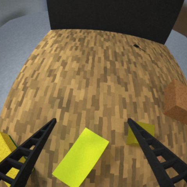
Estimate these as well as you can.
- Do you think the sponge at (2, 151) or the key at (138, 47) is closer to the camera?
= sponge
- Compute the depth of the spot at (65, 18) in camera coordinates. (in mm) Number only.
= 387
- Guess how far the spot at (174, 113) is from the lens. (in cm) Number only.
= 19.2
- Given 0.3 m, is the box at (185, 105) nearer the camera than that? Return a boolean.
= True
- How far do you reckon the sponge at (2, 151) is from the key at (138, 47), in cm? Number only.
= 50.5
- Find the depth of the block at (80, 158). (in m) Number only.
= 0.132
